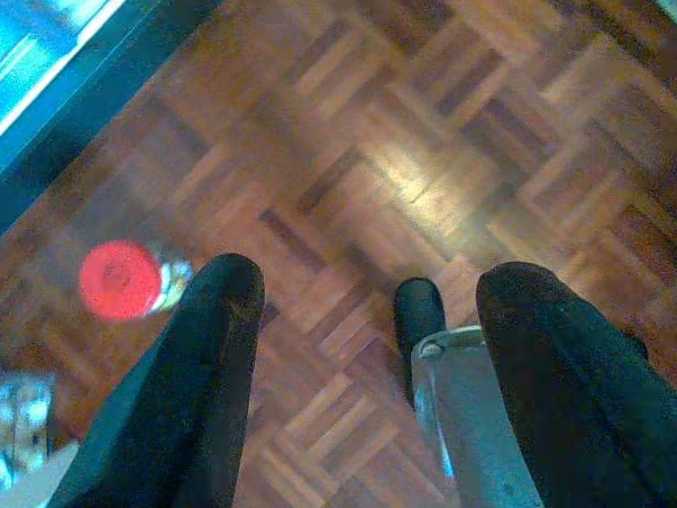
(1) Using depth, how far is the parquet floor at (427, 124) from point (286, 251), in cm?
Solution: roughly 27.0 centimeters
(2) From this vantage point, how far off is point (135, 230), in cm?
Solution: 67.6 centimeters or so.
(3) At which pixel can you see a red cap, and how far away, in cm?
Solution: (120, 279), 55.3 centimeters
